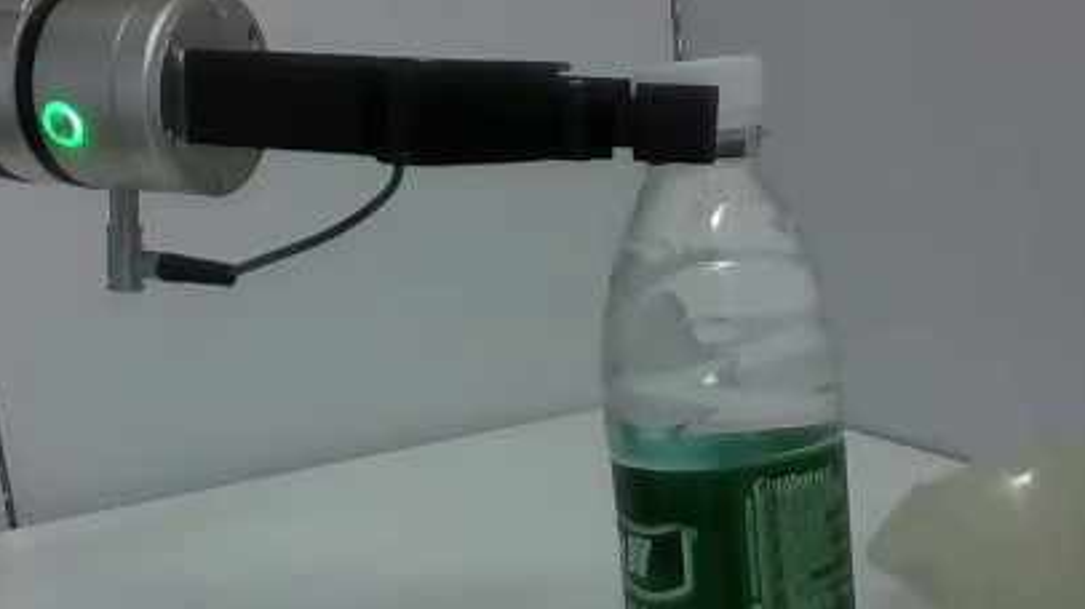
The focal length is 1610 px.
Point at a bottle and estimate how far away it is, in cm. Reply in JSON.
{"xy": [720, 353], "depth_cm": 39.4}
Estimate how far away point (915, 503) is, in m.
0.507
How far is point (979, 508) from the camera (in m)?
0.526
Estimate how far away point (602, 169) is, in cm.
89.7
